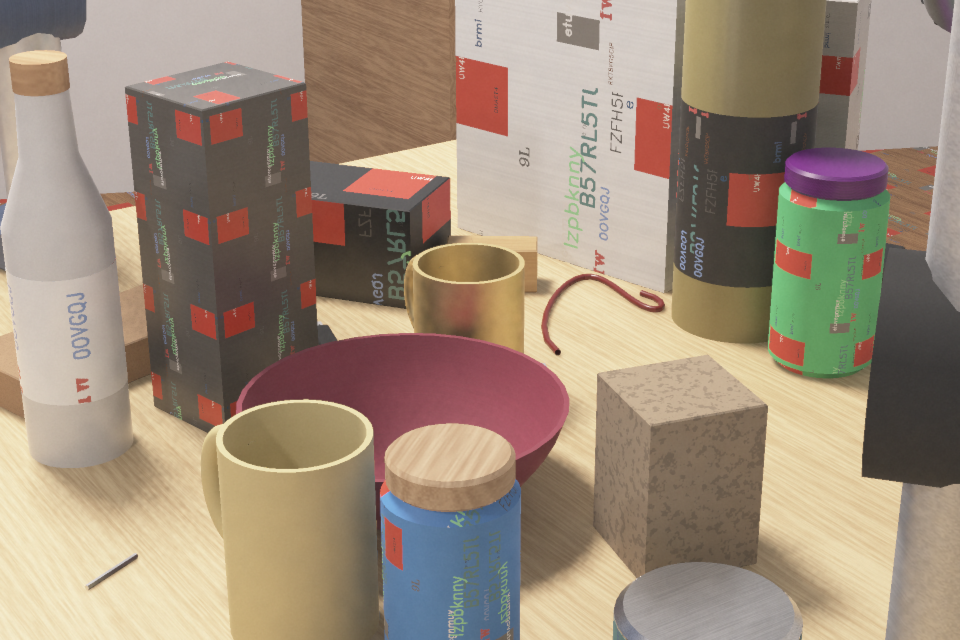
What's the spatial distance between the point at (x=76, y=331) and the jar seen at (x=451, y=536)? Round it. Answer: 30 centimetres
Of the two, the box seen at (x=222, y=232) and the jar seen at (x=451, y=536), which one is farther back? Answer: The box
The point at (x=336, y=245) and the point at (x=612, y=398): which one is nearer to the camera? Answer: The point at (x=612, y=398)
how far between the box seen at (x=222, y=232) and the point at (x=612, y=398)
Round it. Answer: 25 centimetres
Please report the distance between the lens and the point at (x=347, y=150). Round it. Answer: 349 centimetres
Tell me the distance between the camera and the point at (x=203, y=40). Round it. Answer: 351 centimetres
